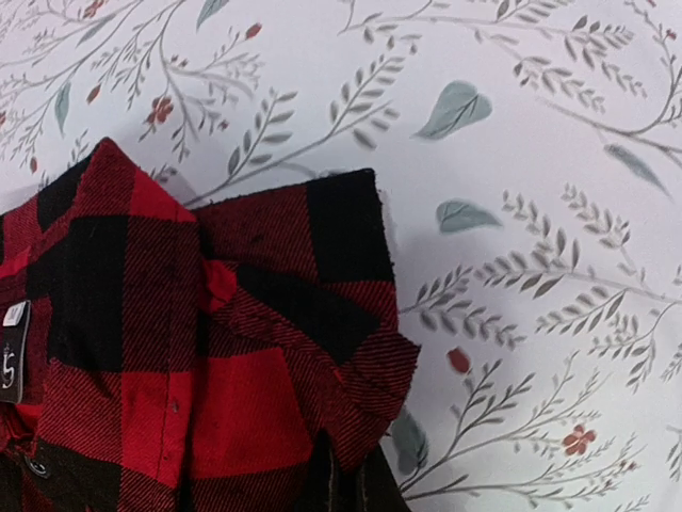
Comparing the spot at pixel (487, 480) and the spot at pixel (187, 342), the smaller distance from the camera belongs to the spot at pixel (187, 342).
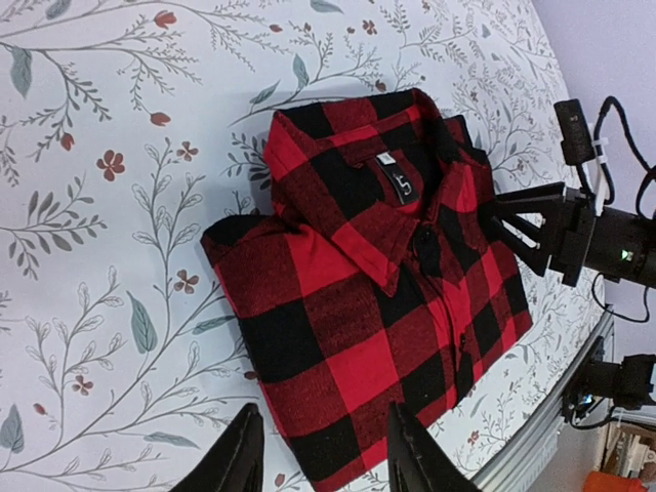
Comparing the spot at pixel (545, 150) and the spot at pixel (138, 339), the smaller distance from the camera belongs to the spot at pixel (138, 339).
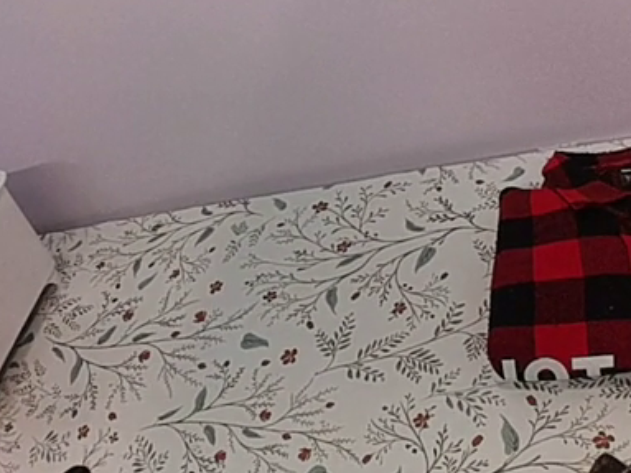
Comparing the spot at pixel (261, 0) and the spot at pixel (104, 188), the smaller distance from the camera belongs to the spot at pixel (261, 0).
